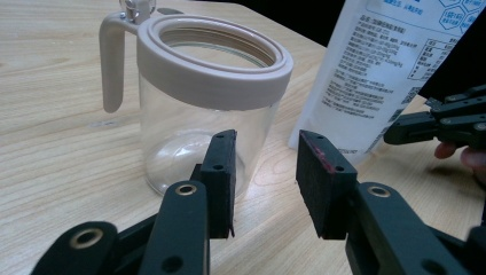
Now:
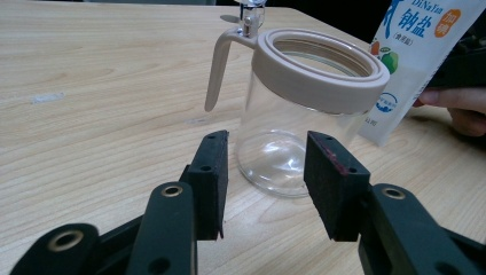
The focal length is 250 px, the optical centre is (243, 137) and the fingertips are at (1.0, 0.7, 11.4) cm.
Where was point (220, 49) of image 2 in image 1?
[106, 37]
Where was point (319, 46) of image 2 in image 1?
[223, 35]
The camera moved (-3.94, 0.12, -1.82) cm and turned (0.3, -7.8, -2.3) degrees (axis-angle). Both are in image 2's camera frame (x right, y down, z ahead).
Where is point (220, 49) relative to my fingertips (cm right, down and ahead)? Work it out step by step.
Same point in image 1: (106, 37)
Lens distortion: small
Without the rotation = (106, 37) rotated by (-0.3, 7.8, 2.3) degrees = (151, 40)
Shift in x = 151 − 220 = -69 px
Pixels from centre = 151 − 243 = -92 px
Depth = (focal length × move right − pixels from centre × move ahead) / shift = (250 × (-3.94) − (-92) × (-1.82)) / (-69) = (-985 − 167.44) / (-69) = -1152.44 / (-69) = 16.7 cm
Right of the camera = (x − centre x) × depth / focal length = (220 − 243) × 16.7 / 250 = -1.5 cm
Down from the camera = (y − centre y) × depth / focal length = (49 − 137) × 16.7 / 250 = -5.9 cm
Offset = (right, down, depth) − fingertips = (-1.5, -5.9, 16.7) − (1.0, 0.7, 11.4) = (-2.5, -6.6, 5.3) cm
Between the fingers? no
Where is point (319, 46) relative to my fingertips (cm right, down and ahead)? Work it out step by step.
Same point in image 1: (223, 35)
Lens distortion: small
Without the rotation = (223, 35) rotated by (-0.3, 7.8, 2.3) degrees = (261, 37)
Shift in x = 261 − 319 = -58 px
Pixels from centre = 261 − 243 = 18 px
Depth = (focal length × move right − pixels from centre × move ahead) / shift = (250 × (-3.94) − 18 × (-1.82)) / (-58) = (-985 − (-32.76)) / (-58) = -952.24 / (-58) = 16.4 cm
Right of the camera = (x − centre x) × depth / focal length = (319 − 243) × 16.4 / 250 = 5.0 cm
Down from the camera = (y − centre y) × depth / focal length = (46 − 137) × 16.4 / 250 = -6.0 cm
Offset = (right, down, depth) − fingertips = (5.0, -6.0, 16.4) − (1.0, 0.7, 11.4) = (4.0, -6.7, 5.0) cm
Between the fingers? no
